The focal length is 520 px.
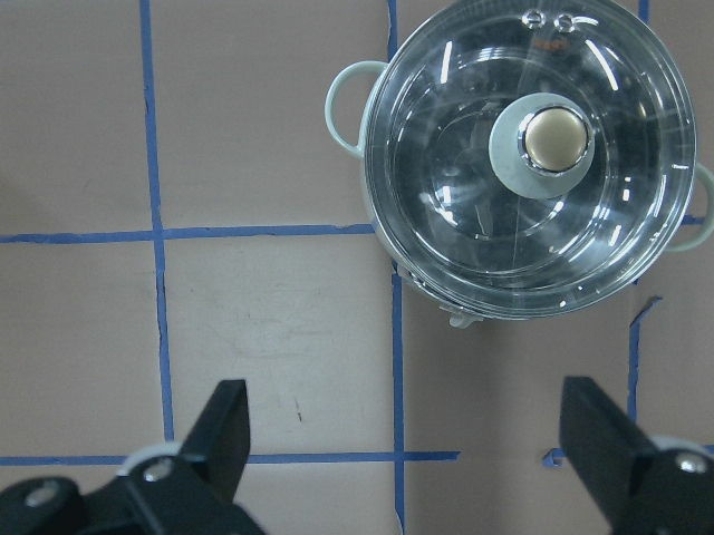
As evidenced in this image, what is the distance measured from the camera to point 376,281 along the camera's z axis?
0.525m

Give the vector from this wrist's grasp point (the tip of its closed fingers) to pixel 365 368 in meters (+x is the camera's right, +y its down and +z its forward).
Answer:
(-0.012, 0.066, 0.373)

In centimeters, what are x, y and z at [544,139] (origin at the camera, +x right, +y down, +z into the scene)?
(10.9, -7.7, 31.7)

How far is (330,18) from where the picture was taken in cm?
50.2

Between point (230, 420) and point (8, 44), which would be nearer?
point (230, 420)

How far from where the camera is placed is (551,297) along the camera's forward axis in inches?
15.19

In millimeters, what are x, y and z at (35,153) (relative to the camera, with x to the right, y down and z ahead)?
(-329, -112, 516)

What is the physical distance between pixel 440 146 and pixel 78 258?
374mm

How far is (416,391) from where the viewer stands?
0.534 meters

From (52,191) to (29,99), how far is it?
0.301ft

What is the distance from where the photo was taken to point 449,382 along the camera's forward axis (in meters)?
0.533

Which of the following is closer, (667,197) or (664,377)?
(667,197)

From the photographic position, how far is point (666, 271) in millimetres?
521

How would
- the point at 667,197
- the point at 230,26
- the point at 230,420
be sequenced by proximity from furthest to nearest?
the point at 230,26, the point at 667,197, the point at 230,420

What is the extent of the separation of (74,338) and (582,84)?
52.9 cm

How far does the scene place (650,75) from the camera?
374 mm

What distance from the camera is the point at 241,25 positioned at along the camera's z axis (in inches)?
19.81

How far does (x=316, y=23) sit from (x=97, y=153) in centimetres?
25.0

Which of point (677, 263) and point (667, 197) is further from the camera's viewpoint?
point (677, 263)

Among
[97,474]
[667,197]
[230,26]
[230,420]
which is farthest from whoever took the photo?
[97,474]

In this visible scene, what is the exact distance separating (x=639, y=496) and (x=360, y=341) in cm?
45.5

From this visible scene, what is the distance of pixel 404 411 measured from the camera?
0.536 meters

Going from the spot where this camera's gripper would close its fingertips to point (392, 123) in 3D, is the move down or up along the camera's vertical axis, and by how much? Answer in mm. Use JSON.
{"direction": "up", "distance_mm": 144}

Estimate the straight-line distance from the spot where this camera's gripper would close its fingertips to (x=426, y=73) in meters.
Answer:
0.293

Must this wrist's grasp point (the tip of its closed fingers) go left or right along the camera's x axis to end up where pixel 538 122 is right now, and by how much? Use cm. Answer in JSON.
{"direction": "right", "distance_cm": 9.3}

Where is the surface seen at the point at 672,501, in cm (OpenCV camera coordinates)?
(4.9, 3.8, 8.3)

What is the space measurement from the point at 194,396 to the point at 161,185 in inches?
8.53
